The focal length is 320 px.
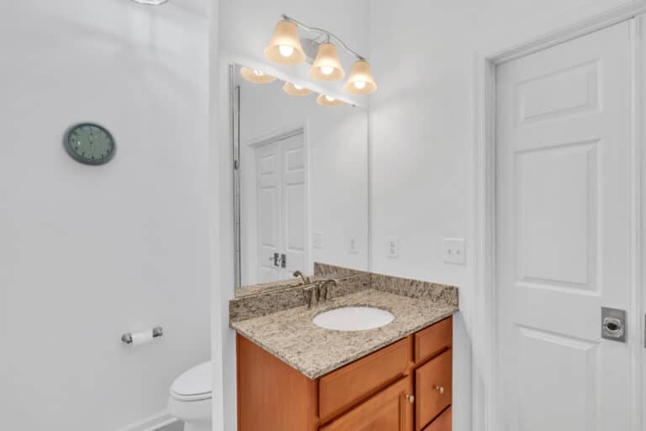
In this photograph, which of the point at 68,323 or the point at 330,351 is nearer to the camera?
the point at 330,351

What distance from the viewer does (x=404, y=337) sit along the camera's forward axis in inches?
48.3

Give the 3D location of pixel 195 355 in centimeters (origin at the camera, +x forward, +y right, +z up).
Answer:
(220, -89, -97)

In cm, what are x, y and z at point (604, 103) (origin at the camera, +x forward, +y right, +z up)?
(119, 106, 42)

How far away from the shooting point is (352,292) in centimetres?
179

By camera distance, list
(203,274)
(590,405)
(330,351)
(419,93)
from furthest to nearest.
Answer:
(203,274), (419,93), (590,405), (330,351)

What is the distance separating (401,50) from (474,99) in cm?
54

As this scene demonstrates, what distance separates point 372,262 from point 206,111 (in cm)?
157

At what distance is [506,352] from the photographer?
57.3 inches

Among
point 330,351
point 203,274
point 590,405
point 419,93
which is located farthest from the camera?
point 203,274

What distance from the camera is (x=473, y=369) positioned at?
4.88 ft

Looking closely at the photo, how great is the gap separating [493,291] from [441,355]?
15.0 inches

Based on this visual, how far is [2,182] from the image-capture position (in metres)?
1.53

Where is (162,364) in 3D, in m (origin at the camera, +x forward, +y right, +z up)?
(2.06, -1.04, -0.97)

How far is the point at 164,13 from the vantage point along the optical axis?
2.06 metres

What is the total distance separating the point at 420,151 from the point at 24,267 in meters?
2.10

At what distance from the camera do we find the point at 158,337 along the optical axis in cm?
204

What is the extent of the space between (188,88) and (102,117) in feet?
1.92

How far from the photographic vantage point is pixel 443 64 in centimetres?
158

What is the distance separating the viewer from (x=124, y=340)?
1875 millimetres

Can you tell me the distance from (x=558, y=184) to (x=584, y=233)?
0.69ft

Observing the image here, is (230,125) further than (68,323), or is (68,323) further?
(68,323)
